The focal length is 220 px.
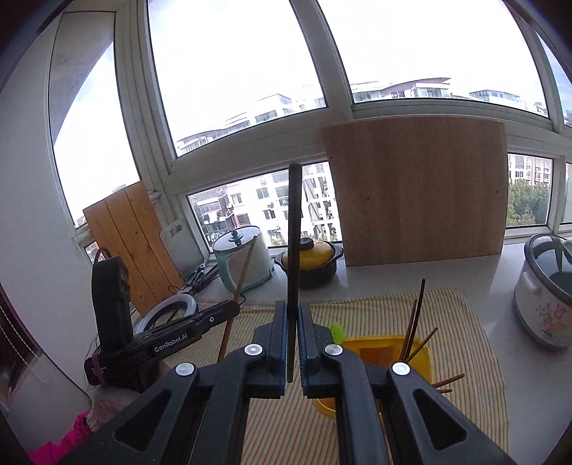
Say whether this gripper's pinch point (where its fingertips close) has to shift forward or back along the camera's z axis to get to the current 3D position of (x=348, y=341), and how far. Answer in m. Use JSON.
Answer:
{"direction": "forward", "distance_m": 0.143}

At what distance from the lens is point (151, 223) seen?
0.690 meters

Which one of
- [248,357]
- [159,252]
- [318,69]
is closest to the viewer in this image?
[248,357]

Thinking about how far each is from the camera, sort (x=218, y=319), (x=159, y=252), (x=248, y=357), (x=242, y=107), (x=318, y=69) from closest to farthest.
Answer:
(x=248, y=357)
(x=218, y=319)
(x=318, y=69)
(x=242, y=107)
(x=159, y=252)

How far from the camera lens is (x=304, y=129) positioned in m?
0.538

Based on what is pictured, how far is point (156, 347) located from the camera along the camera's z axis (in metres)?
0.141

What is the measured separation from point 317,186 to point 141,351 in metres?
0.649

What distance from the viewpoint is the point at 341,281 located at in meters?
0.606

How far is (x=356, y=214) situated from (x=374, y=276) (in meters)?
0.183

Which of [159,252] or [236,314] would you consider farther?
[159,252]

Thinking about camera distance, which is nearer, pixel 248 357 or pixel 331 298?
pixel 248 357

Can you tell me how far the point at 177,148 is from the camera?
27.84 inches

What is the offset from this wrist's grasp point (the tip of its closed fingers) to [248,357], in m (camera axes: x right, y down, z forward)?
(-0.016, 0.004, -0.055)

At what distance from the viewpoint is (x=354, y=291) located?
1.829 ft

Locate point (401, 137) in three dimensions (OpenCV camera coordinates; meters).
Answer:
(0.286, -0.279, 0.446)

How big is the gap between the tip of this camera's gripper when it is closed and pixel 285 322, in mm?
28

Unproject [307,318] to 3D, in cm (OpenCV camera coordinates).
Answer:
(1.0, 3.4, 10.1)

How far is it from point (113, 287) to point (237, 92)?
0.668 metres

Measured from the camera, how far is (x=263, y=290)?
0.658 m

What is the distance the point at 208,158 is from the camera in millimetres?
665

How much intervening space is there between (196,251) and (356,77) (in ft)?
2.924

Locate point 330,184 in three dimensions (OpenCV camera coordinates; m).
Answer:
(0.136, -0.199, 0.660)

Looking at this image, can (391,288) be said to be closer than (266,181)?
Yes

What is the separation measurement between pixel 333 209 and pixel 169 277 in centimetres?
64.8

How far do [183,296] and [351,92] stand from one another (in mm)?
810

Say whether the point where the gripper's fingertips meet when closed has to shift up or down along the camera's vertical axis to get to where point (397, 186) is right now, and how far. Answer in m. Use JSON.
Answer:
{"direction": "up", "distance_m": 0.197}

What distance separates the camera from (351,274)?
62.2cm
